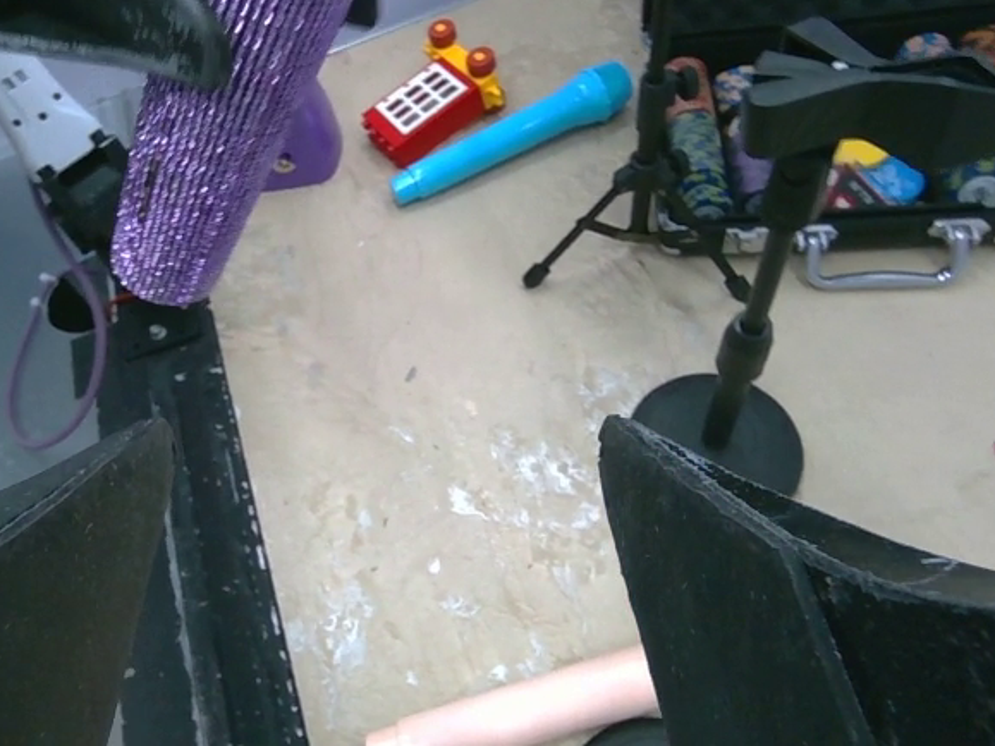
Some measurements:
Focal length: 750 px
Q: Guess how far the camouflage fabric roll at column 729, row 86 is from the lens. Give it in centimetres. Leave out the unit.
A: 62.5
